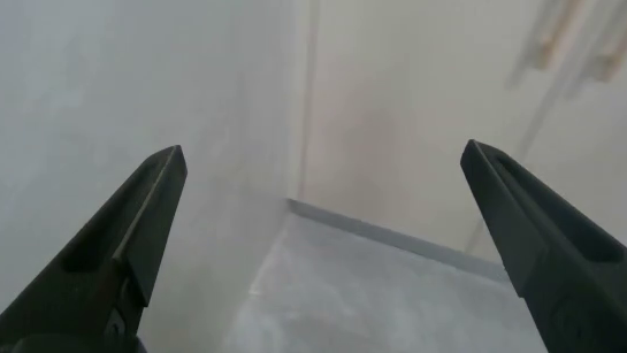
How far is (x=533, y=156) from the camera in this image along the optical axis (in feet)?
2.232

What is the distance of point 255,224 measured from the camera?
0.775 m

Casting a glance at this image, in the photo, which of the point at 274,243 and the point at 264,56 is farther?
the point at 274,243

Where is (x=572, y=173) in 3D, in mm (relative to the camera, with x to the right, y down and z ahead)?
(461, -6, 673)

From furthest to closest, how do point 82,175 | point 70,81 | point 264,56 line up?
point 264,56 → point 82,175 → point 70,81

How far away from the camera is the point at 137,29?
31.6 cm

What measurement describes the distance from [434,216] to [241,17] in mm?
592

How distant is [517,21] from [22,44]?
24.01 inches

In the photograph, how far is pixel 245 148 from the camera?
0.621 m

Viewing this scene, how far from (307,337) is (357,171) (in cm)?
37.9

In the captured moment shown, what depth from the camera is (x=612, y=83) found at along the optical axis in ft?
1.859

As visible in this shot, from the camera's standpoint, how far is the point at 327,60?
2.287 feet

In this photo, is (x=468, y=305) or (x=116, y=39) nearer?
(x=116, y=39)

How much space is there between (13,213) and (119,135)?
4.25 inches

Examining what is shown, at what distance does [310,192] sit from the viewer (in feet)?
3.024

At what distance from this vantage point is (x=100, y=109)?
0.989 ft

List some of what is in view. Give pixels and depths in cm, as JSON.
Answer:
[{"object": "floor", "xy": [392, 294], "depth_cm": 90.3}]

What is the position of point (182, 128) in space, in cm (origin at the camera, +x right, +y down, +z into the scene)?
(-15.4, -5.6, 42.7)
